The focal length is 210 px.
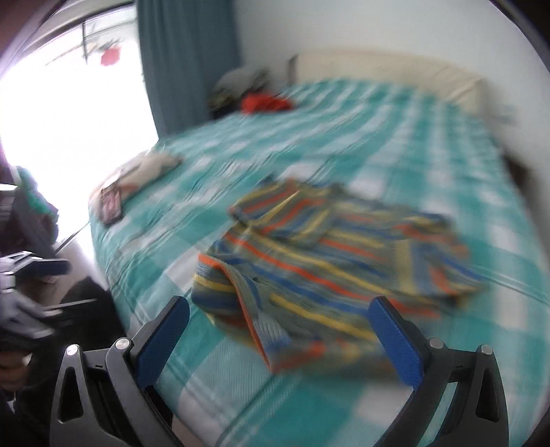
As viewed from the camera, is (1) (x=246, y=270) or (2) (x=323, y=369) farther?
(1) (x=246, y=270)

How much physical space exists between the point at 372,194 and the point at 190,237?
37.8 cm

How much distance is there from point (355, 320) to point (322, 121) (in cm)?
97.5

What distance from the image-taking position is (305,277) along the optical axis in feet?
0.945

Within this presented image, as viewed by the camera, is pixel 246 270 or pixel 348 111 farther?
pixel 348 111

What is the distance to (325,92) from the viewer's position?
1.316 metres

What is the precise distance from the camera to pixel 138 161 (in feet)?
2.193

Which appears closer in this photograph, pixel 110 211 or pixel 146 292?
pixel 146 292

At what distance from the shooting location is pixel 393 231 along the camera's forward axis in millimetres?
324

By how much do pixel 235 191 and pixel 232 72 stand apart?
2.200 m

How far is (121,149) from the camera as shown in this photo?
1.560 metres

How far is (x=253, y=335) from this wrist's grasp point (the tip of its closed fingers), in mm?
94

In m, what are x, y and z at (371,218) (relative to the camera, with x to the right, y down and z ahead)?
(0.171, -0.032, 0.358)

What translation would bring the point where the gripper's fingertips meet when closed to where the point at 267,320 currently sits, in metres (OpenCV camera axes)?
(-0.010, 0.048, 0.071)

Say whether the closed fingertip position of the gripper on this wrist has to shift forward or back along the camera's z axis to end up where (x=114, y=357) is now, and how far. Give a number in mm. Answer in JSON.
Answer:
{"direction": "back", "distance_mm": 80}

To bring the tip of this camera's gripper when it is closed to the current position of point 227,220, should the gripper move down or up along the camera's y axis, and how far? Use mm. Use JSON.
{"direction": "up", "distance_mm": 66}

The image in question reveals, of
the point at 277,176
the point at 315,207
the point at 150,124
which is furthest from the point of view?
the point at 150,124

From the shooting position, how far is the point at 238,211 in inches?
15.81

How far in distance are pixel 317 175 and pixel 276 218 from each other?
0.590 ft

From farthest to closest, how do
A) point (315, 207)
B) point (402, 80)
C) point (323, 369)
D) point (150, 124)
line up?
point (150, 124) > point (402, 80) > point (315, 207) > point (323, 369)

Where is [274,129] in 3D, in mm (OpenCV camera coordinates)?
(-13, -484, 874)

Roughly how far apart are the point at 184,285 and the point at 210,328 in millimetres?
90

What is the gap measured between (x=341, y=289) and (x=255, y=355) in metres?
0.139

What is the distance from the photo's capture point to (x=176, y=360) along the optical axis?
8.84 inches

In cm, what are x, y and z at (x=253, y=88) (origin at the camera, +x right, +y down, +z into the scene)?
(-25.6, -158.6, 187.9)

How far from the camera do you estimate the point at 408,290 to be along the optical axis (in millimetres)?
242

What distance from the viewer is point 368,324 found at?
21.8 cm
